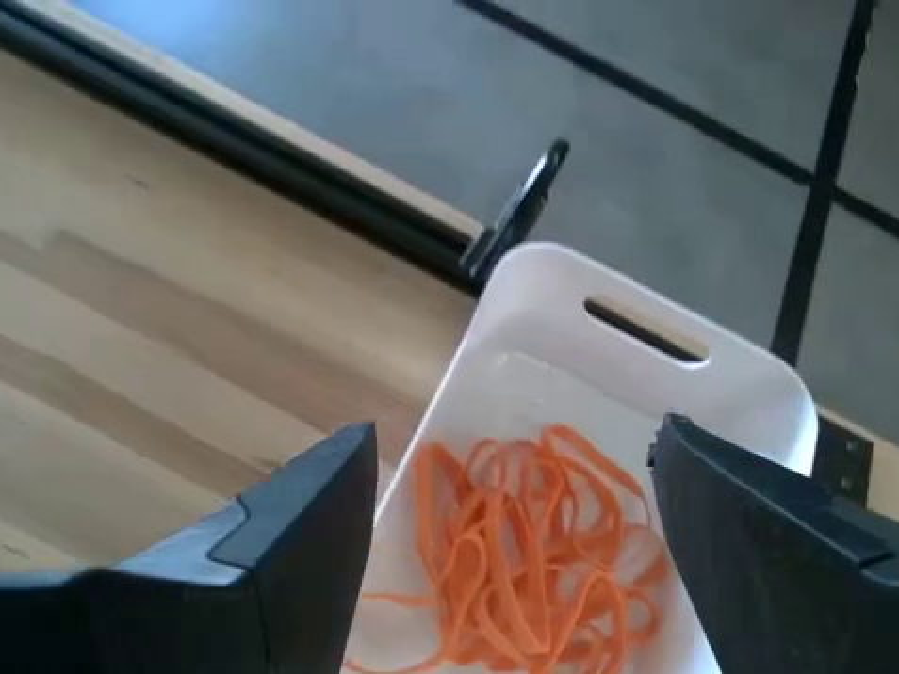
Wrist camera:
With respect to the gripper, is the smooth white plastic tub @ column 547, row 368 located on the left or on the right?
right
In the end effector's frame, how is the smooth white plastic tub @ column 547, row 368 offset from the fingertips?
3.0 cm to the right, 6.3 cm down, 18.3 cm forward
